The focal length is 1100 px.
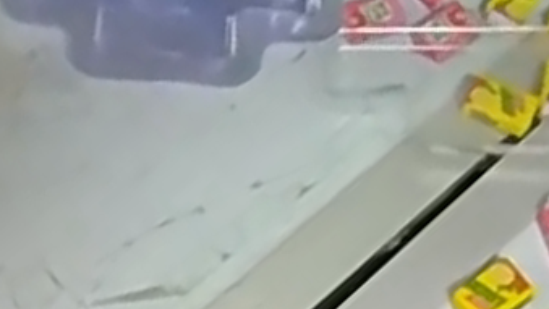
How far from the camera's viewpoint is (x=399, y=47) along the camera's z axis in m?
0.461

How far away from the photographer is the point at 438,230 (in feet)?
1.386

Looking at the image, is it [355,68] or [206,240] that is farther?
[355,68]

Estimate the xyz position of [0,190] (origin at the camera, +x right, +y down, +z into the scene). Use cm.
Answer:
(-10.5, 1.4, 41.6)

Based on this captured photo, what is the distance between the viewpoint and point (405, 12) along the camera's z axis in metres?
0.469

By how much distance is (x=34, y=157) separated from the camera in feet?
1.388

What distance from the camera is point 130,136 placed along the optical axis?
17.07 inches

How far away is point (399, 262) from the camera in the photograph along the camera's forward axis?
1.359ft

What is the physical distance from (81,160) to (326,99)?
102mm

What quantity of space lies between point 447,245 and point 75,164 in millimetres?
144

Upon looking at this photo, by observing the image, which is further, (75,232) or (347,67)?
(347,67)

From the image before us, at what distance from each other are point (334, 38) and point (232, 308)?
12.6 centimetres

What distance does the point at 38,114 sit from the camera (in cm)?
43.2

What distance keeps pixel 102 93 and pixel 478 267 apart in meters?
0.159

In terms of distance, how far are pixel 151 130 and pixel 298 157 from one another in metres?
0.059

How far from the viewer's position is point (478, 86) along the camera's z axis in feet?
1.480

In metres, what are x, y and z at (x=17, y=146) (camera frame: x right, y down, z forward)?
(-0.101, -0.003, 0.425)

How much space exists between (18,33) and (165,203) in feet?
0.320

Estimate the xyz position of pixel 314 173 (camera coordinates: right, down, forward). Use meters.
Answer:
(0.015, 0.007, 0.432)

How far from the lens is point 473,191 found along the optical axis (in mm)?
431

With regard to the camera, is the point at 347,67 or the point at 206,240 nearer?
the point at 206,240
